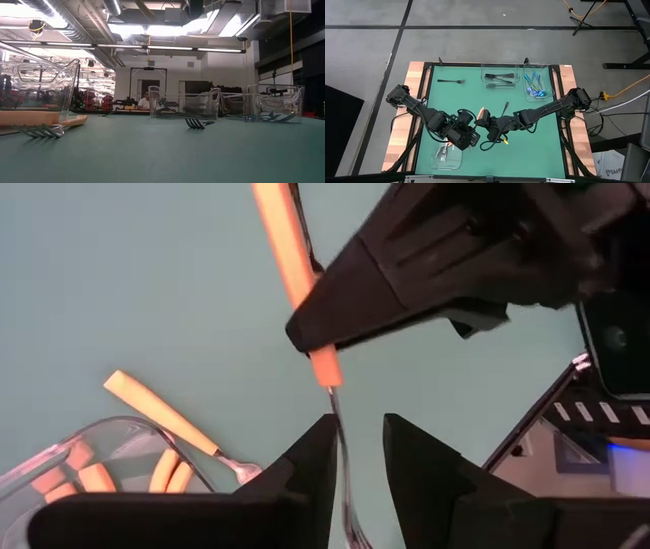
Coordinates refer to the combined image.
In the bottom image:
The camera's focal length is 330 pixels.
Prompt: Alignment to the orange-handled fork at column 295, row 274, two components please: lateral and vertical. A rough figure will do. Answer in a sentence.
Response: The gripper is lined up with the orange-handled fork at column 295, row 274 once it moves 2 centimetres left and 5 centimetres up.

